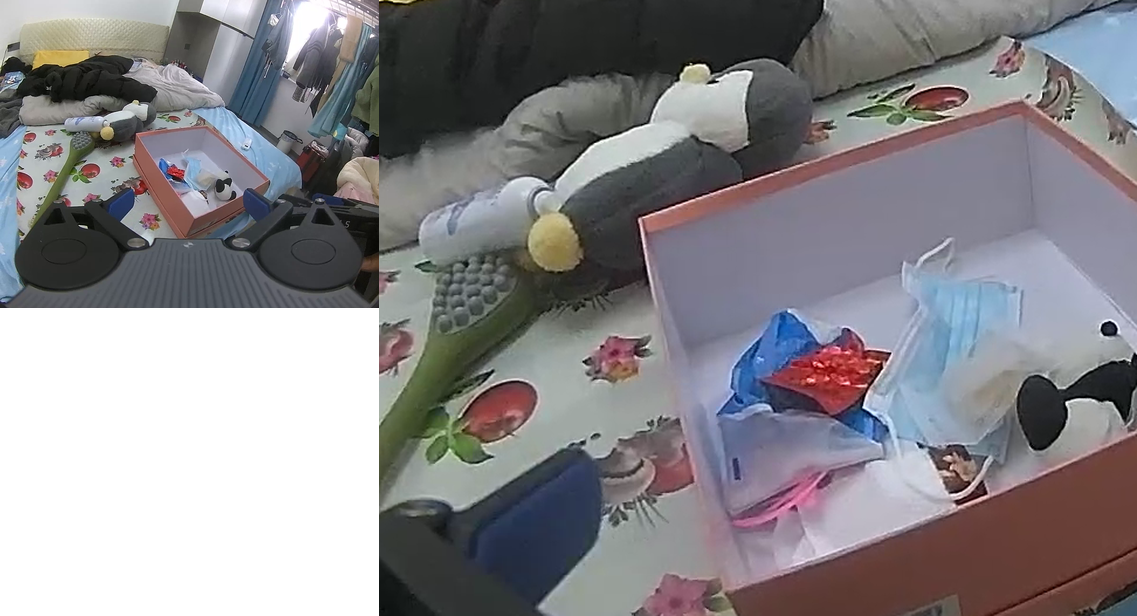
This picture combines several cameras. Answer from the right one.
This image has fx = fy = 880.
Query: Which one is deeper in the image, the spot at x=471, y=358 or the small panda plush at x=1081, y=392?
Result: the spot at x=471, y=358
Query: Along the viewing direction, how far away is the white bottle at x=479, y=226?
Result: about 0.763m
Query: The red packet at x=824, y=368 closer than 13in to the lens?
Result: nope
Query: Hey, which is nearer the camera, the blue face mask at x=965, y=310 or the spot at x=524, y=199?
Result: the blue face mask at x=965, y=310
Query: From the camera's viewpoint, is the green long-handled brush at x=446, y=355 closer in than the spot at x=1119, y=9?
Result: yep
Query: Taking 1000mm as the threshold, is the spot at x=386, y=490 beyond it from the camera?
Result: nope
